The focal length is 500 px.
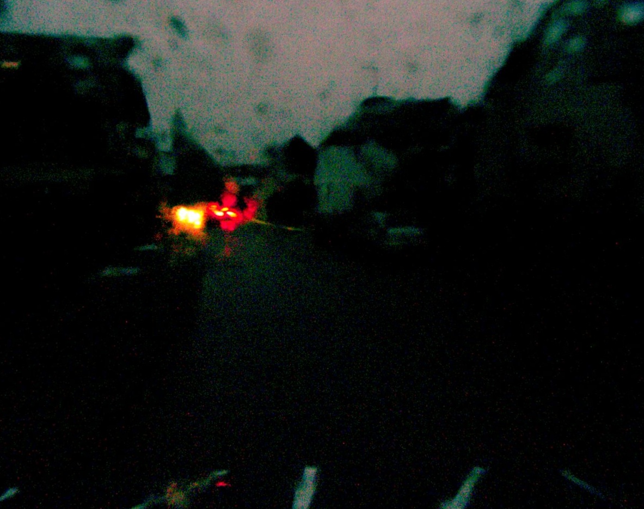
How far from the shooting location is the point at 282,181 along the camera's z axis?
60.9m

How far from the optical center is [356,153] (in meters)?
31.9

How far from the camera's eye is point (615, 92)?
14.0 m

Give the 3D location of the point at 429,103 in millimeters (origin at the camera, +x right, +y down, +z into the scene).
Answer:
(7261, -10316, 33270)

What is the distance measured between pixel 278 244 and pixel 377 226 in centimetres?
1042

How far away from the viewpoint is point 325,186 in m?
33.4

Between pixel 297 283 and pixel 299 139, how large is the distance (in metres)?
51.5

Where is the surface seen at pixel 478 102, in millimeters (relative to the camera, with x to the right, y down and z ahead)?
(4641, -4536, 14600)

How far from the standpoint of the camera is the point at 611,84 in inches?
555

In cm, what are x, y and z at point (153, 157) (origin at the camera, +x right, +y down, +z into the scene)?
(-1632, -939, 4681)

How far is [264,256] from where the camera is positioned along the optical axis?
57.9 feet

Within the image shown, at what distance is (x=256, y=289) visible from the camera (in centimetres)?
1066

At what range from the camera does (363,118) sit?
109 feet

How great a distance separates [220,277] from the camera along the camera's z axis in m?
12.8
